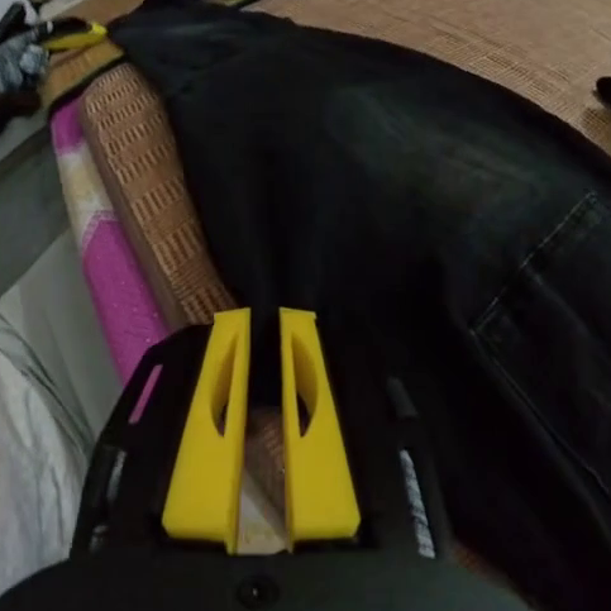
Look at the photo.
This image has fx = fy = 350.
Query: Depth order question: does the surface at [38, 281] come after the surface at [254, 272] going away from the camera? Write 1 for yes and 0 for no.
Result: 1
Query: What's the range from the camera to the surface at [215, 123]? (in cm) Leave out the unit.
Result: 26.7
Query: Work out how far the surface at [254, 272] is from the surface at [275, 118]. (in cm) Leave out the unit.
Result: 14.2
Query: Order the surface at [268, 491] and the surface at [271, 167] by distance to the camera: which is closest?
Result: surface at [268, 491]
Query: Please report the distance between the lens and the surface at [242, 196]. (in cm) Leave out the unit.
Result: 22.6
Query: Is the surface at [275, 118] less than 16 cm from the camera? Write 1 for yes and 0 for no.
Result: 0
